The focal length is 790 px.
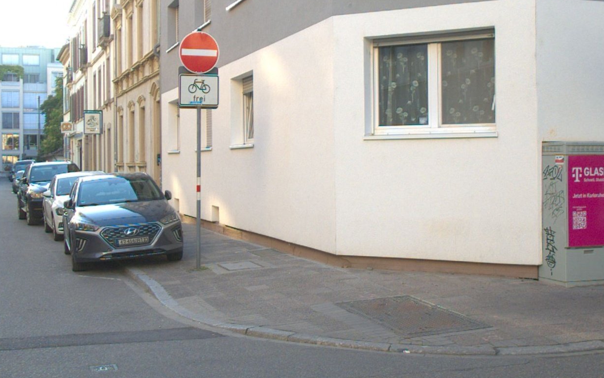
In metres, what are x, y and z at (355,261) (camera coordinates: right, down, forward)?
(0.75, 0.96, 11.11)

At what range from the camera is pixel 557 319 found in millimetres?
8033

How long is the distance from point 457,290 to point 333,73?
3428 millimetres

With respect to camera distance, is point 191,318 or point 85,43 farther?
point 85,43

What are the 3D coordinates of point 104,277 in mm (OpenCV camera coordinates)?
(-3012, 1289, 12064)

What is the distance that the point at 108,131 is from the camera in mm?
35434

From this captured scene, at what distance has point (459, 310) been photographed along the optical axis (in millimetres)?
8447

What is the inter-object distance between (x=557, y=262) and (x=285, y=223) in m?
4.86

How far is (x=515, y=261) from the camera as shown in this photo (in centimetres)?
1010

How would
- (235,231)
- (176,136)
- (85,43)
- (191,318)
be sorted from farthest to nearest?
(85,43) → (176,136) → (235,231) → (191,318)

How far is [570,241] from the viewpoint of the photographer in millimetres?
9574

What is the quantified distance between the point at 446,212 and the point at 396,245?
0.82 meters

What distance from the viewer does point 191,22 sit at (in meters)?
19.4

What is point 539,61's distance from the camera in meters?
9.86

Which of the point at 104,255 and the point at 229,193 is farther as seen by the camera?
the point at 229,193

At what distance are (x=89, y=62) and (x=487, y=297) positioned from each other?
3719 cm

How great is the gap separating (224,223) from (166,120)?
681 centimetres

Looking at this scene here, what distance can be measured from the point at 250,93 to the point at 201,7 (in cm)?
396

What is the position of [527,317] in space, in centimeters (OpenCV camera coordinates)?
(227, 123, 807)

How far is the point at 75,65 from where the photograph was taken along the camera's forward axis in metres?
51.9

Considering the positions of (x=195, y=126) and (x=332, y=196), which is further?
(x=195, y=126)

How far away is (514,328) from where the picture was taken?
771cm

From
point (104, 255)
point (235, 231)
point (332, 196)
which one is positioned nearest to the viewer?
point (332, 196)
